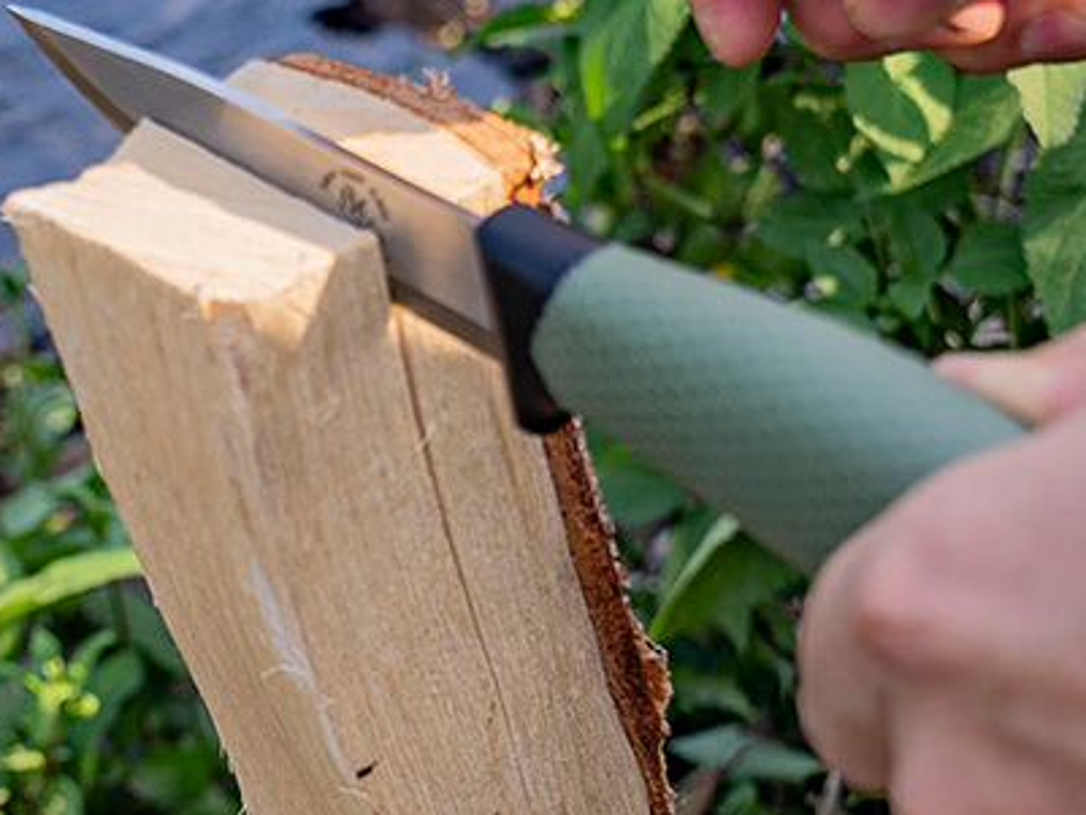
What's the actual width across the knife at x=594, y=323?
3.2 cm

